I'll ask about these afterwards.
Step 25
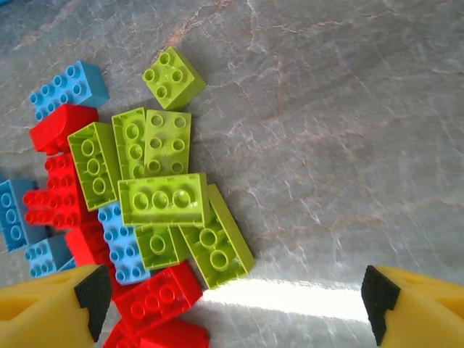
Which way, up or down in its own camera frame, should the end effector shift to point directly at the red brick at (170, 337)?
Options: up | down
down
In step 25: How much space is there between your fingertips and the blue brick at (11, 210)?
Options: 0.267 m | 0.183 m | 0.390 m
0.267 m
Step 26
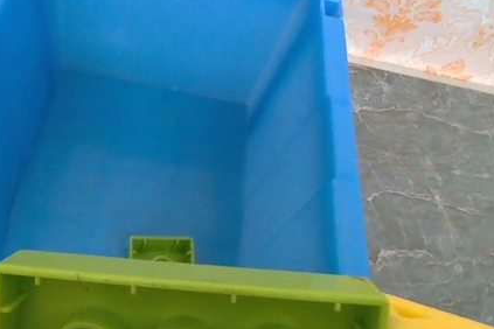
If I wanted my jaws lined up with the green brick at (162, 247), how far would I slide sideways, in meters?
Left: 0.012 m
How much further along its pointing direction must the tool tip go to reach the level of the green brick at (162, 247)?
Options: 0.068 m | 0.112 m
0.112 m
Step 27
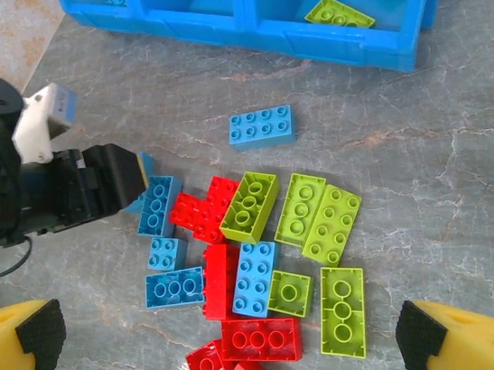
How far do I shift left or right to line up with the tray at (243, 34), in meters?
Right: 0.014 m
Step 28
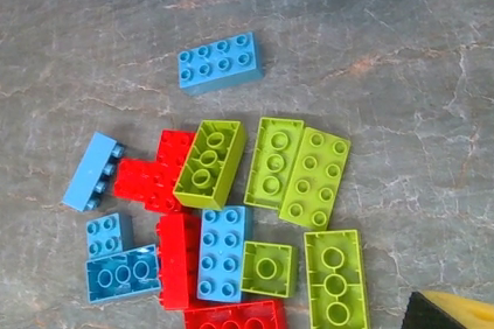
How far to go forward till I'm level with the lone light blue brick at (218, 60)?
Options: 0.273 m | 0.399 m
0.273 m
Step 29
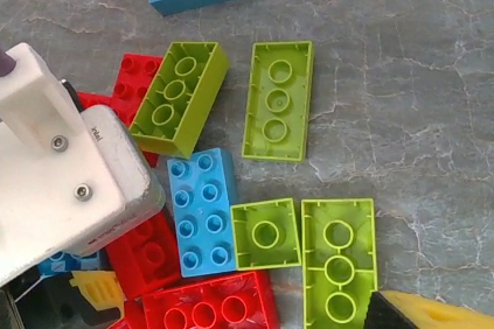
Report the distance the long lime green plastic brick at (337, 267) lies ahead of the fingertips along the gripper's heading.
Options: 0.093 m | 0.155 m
0.093 m
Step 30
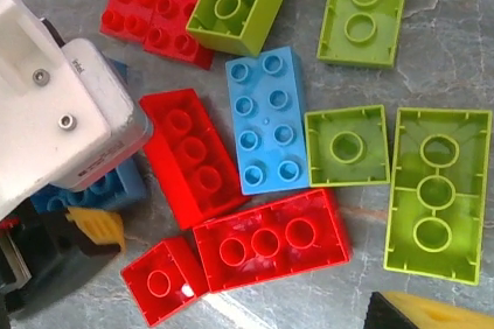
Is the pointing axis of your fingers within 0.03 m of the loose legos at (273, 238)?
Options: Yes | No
No
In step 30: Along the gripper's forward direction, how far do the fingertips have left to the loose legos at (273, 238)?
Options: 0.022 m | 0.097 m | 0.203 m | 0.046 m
0.097 m
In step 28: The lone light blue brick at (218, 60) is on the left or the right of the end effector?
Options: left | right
right
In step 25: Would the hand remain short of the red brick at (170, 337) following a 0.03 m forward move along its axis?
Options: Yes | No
Yes
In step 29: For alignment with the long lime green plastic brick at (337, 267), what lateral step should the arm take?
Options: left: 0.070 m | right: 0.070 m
right: 0.070 m
